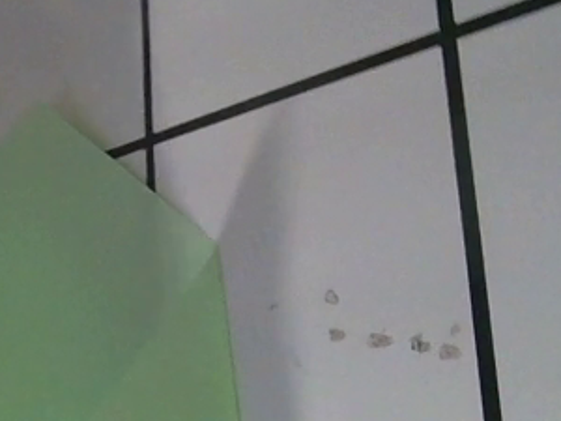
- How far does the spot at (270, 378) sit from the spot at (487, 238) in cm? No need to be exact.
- 7 cm
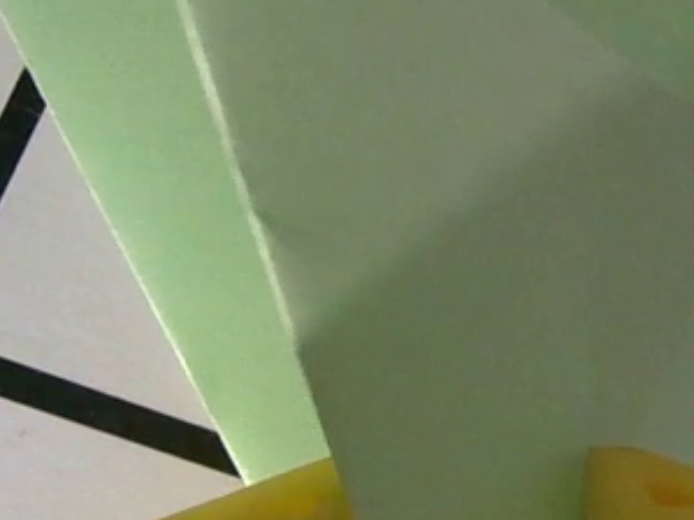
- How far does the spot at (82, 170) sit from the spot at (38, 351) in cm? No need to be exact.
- 2 cm
